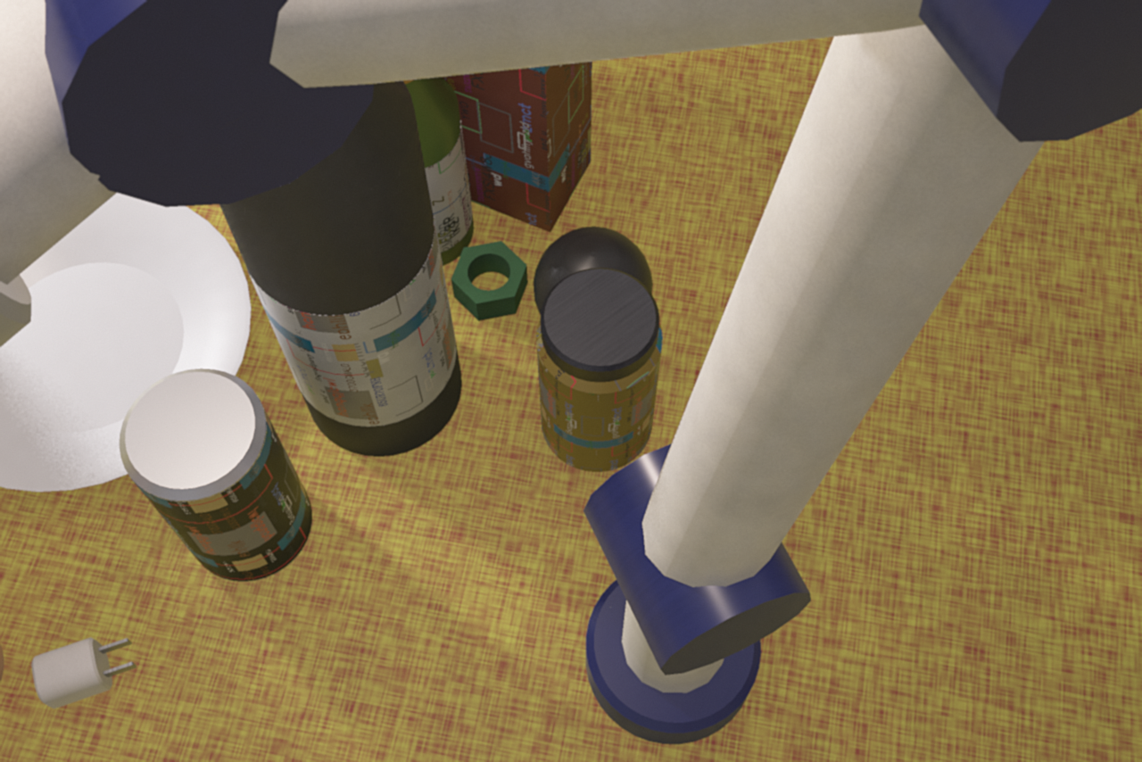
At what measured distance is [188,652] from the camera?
2.126 feet

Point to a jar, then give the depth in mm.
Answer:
[598,368], 586 mm

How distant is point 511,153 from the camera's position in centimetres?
70.9

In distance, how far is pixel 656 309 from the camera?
0.60 metres

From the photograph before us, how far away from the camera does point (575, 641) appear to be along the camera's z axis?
25.57 inches

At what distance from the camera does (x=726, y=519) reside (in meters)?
0.41

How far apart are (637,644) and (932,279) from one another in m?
0.31

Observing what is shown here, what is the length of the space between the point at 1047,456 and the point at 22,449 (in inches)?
22.01

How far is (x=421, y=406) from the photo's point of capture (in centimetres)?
66.2

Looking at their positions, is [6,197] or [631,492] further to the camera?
[631,492]

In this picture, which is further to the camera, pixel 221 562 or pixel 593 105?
pixel 593 105

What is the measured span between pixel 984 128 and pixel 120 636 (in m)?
0.54

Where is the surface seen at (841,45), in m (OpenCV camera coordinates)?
(0.056, -0.069, 0.262)

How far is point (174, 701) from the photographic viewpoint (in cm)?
63.7

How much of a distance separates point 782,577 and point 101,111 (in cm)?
30.6

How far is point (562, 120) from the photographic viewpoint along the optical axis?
0.69 metres

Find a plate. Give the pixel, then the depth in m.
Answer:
[112, 336], 0.728 m

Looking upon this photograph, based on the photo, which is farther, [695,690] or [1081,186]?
[1081,186]

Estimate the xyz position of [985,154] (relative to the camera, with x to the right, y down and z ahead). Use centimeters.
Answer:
(8.3, -4.6, 25.5)
